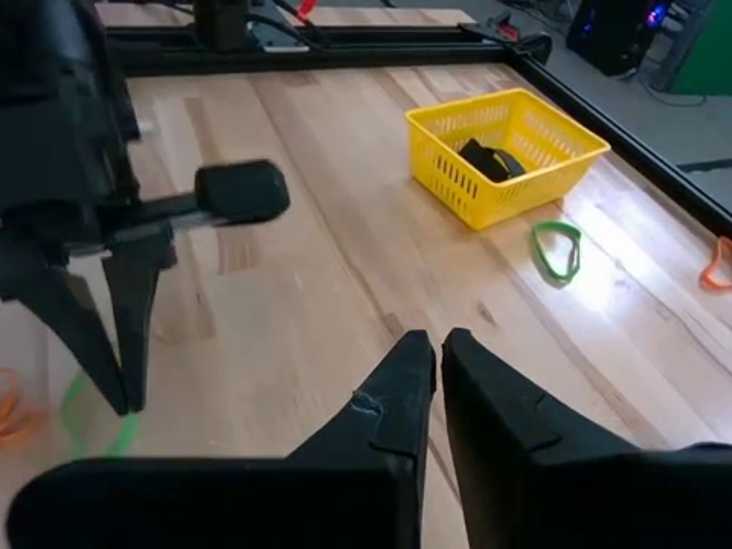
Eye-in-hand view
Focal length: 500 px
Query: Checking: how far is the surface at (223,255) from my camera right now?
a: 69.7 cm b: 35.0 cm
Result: b
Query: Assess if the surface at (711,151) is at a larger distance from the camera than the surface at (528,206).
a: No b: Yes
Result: b
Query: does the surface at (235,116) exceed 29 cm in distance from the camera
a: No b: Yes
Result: b
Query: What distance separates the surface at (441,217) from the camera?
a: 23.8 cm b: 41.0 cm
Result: b
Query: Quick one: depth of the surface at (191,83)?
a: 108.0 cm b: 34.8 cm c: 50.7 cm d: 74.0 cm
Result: c
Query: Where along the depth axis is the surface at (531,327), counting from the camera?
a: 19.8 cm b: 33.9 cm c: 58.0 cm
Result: b
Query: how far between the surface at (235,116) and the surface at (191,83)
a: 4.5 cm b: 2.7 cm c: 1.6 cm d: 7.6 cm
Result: d
